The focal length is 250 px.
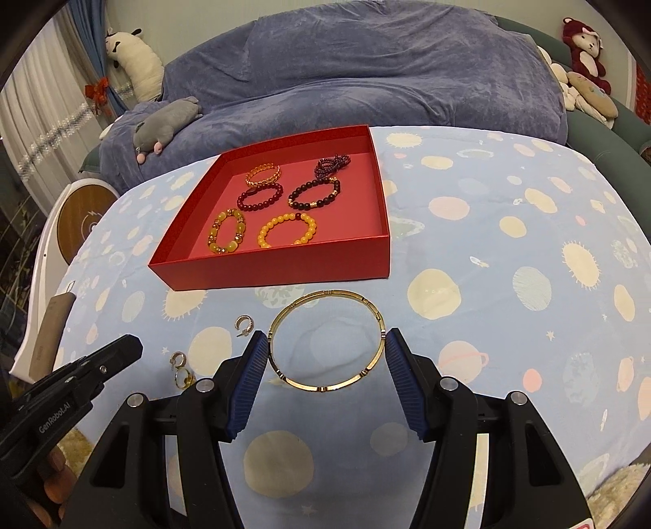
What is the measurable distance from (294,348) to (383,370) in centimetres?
7.0

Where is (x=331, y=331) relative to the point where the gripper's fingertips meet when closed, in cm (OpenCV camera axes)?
(0.2, 0.8, 6.6)

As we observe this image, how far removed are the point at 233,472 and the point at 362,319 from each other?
160 millimetres

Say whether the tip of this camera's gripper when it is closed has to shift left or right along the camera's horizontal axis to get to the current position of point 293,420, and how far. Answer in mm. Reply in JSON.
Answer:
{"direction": "left", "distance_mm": 25}

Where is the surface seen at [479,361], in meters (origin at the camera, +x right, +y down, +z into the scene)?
(0.112, 0.065, 0.153)

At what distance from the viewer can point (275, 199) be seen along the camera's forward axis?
316 millimetres

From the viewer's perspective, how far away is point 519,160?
0.971 ft

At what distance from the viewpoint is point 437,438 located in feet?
0.202

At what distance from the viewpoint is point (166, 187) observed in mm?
461

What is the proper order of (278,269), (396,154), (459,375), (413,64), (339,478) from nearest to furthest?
(339,478)
(459,375)
(278,269)
(396,154)
(413,64)

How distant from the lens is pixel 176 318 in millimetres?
231

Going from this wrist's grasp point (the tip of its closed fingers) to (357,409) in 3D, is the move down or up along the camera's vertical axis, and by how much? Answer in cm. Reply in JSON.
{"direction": "down", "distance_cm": 5.6}

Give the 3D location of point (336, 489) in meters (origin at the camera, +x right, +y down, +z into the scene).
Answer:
(0.006, 0.142, 0.121)

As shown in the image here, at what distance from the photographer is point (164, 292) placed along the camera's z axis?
26.0 centimetres

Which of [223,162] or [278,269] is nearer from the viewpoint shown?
[278,269]

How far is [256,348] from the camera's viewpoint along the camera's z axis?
10.4 centimetres

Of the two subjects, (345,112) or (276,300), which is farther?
(345,112)

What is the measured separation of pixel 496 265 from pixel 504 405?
17.5 cm

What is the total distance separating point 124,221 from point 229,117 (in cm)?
72.5

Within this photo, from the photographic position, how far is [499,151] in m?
0.318

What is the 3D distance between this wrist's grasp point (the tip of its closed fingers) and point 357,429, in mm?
72

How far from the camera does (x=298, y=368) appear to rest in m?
0.181

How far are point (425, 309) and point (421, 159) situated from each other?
24.3cm

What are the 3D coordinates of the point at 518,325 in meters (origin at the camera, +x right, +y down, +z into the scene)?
(0.157, 0.042, 0.160)

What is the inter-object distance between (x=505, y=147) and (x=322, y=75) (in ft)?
3.234

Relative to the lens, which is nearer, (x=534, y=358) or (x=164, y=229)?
(x=534, y=358)

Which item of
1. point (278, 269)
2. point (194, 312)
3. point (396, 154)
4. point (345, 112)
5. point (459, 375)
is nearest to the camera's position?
point (459, 375)
